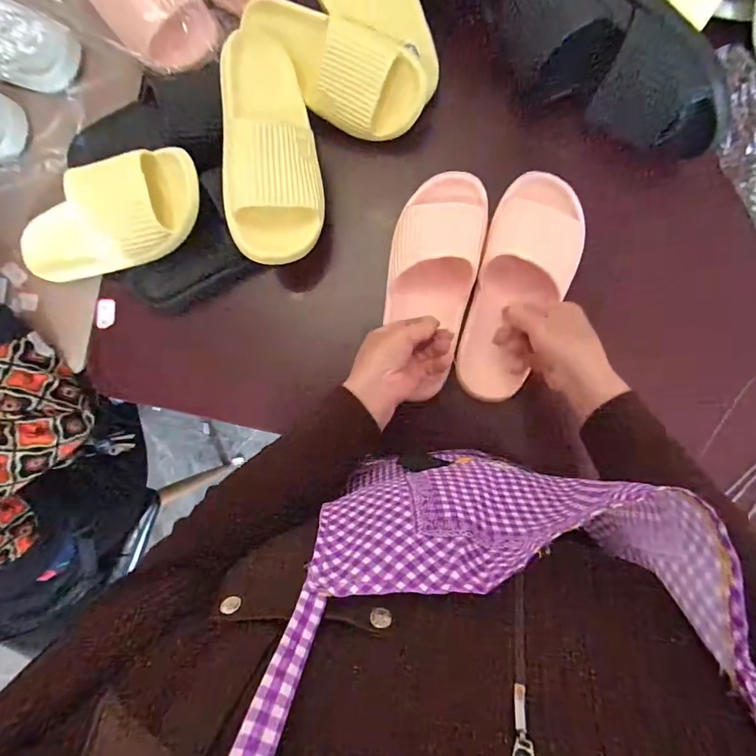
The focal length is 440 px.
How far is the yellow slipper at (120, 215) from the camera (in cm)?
51.3
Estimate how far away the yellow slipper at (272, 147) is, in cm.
48.1
